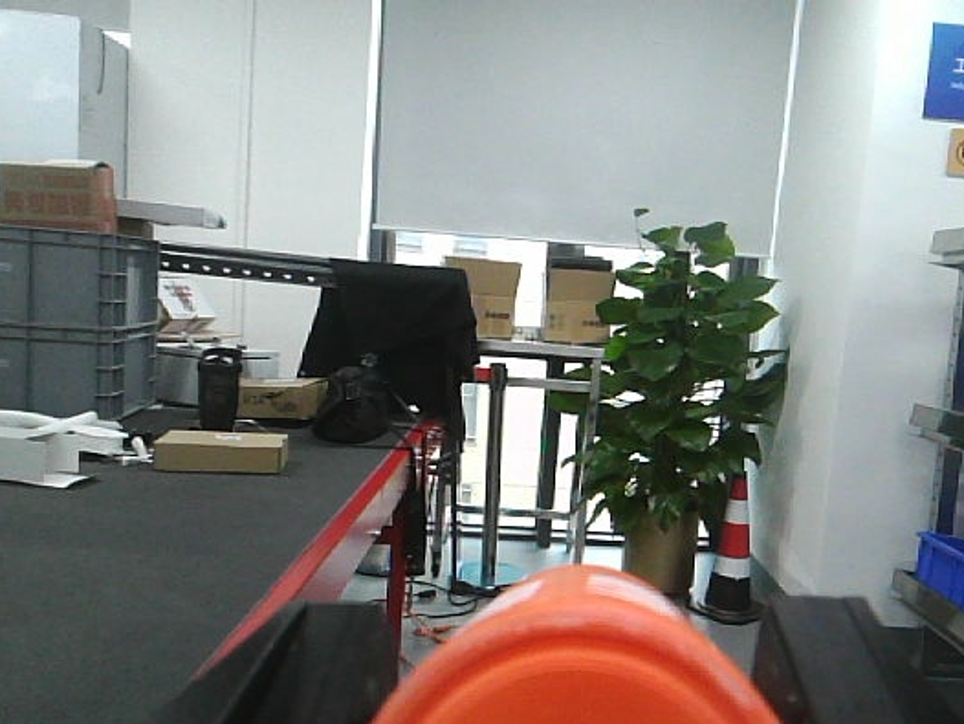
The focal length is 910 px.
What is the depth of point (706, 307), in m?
3.286
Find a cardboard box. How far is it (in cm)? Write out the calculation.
Pixel: (180, 449)
Edge pixels: (154, 451), (286, 451)
Apparent span = 286 - 154 = 132 px
Physical span ≈ 23.3 cm
Depth = focal length * physical span / apparent span = 910 * 23.3 / 132 = 160.6 cm
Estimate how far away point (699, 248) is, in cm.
337.9
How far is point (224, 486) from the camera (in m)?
1.584
